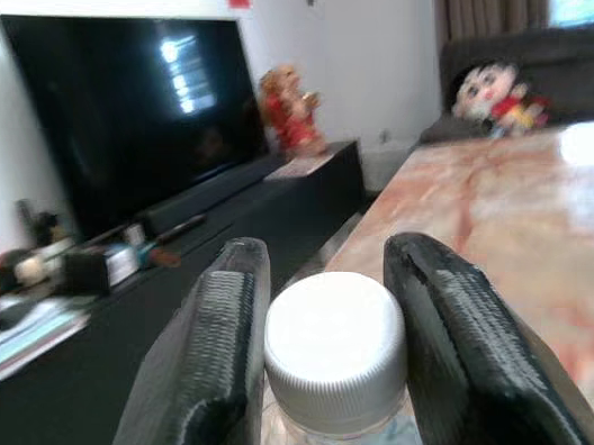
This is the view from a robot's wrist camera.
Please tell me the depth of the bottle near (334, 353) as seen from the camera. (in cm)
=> 7.8 cm
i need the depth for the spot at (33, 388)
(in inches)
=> 31.4 in
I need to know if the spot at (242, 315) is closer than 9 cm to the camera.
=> yes
